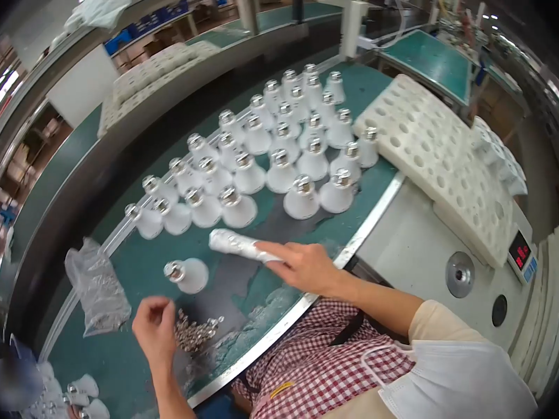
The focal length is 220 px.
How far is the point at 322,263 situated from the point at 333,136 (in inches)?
11.34

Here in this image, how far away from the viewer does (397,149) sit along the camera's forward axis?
401 millimetres

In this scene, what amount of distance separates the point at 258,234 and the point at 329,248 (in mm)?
130

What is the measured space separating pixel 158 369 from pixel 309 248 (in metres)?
0.286

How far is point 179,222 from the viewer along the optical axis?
38.7cm

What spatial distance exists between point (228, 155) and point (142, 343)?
1.183 ft

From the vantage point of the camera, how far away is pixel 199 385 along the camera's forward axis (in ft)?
0.892

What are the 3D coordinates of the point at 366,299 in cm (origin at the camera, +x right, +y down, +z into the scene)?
(12.9, 13.2, 28.0)

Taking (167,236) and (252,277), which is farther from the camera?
(167,236)

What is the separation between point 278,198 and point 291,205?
0.033 m

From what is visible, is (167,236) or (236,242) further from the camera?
(167,236)

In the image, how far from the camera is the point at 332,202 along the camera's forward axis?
0.385 metres

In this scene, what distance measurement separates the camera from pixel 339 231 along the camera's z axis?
38.1 centimetres

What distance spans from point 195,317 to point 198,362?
8.8 centimetres

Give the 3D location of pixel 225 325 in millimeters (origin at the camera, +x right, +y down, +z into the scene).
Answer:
(-91, 199, 320)

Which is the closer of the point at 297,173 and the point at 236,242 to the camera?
the point at 236,242

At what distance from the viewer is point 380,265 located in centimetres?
40.6

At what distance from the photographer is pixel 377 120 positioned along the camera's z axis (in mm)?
420

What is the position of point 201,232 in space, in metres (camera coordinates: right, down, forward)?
(-0.148, 0.043, 0.390)

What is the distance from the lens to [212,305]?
13.25 inches

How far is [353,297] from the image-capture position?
285 millimetres
